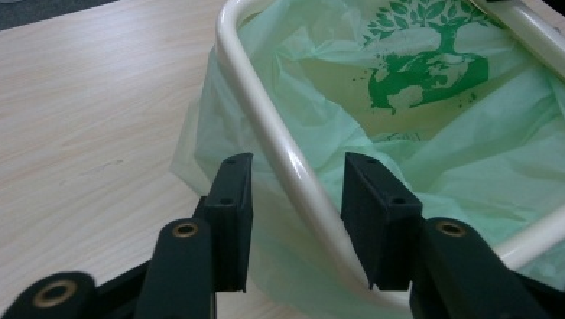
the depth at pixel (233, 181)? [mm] 86 mm.
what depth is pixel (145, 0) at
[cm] 36.7 cm.
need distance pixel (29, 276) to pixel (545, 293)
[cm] 29.1 cm.
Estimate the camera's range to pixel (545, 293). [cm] 6.3 cm.
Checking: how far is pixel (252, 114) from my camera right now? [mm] 138 mm.
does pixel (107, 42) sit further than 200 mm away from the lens Yes.
